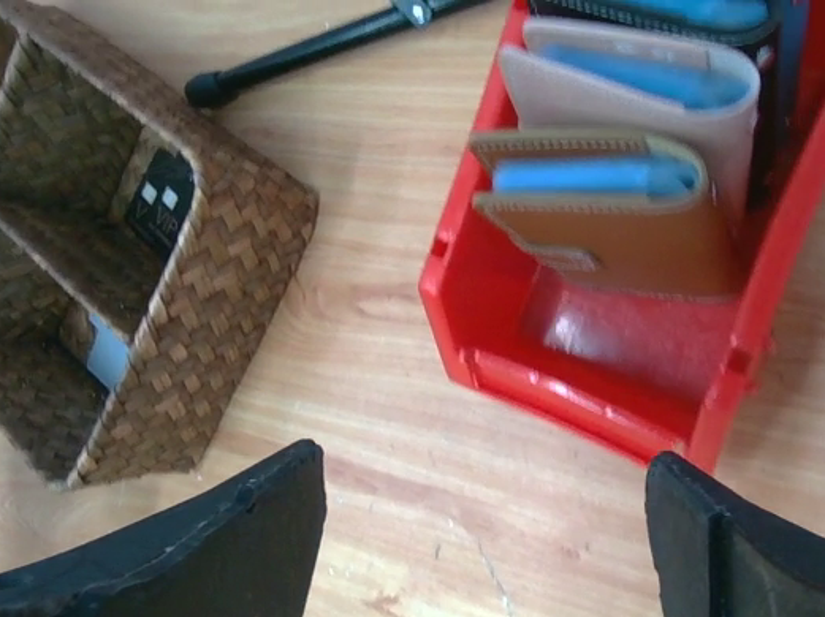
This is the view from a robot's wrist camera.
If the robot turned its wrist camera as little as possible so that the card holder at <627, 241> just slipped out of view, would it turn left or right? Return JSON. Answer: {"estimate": "left"}
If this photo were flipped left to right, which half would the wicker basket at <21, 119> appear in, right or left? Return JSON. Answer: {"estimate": "right"}
